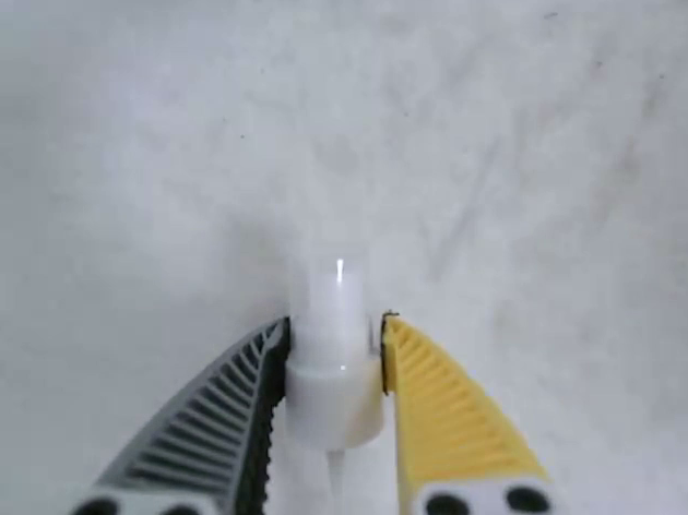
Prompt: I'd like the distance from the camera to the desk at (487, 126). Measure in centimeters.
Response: approx. 14.5 centimeters

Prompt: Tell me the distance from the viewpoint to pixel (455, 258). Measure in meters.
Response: approx. 0.146 meters

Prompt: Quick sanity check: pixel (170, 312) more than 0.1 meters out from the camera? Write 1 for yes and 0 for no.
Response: 1

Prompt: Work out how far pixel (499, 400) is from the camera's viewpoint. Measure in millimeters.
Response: approx. 145 millimeters

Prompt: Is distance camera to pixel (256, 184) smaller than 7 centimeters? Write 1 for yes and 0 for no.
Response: 0

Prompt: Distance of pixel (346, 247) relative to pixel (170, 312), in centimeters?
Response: approx. 5.6 centimeters

